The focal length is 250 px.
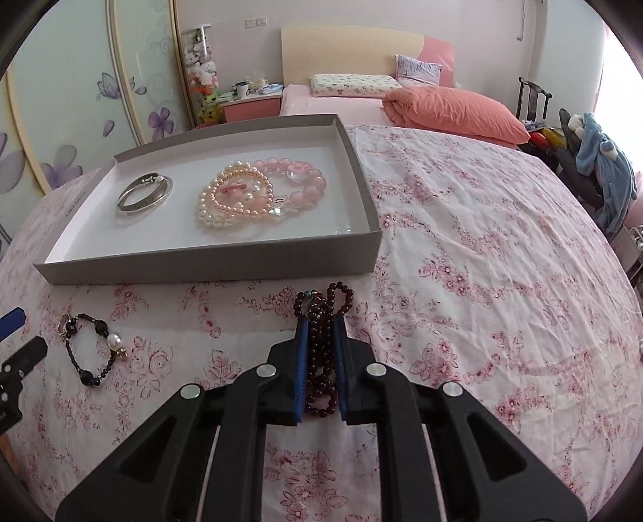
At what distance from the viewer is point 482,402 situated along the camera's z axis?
9.4 centimetres

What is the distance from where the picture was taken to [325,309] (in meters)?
0.127

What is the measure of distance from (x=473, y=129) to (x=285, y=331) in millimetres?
1184

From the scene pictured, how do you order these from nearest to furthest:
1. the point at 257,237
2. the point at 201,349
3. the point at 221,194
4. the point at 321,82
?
the point at 201,349
the point at 257,237
the point at 221,194
the point at 321,82

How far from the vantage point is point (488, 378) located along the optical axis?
0.337 feet

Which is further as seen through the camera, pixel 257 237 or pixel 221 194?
pixel 221 194

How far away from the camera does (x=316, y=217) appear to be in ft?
0.594

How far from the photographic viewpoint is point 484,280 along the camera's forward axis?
14.4cm

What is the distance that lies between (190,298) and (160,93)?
1.972 metres

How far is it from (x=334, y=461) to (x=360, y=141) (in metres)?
0.308

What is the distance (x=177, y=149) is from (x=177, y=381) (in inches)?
11.03

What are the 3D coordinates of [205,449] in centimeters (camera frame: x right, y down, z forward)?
(-3.3, 5.4, 4.9)

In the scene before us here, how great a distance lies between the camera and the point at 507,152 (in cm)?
30.7

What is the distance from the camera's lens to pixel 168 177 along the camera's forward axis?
23.0cm

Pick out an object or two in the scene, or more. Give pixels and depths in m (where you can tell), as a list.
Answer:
- grey tray (209, 264): 0.131 m
- dark red bead bracelet (329, 298)
- pink flowered cloth (482, 249): 0.163 m
- orange quilt (454, 112): 0.825 m

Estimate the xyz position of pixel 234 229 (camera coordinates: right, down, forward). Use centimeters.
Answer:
(-6.5, -2.4, 17.6)

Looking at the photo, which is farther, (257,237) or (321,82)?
(321,82)

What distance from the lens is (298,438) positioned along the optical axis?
0.092 metres
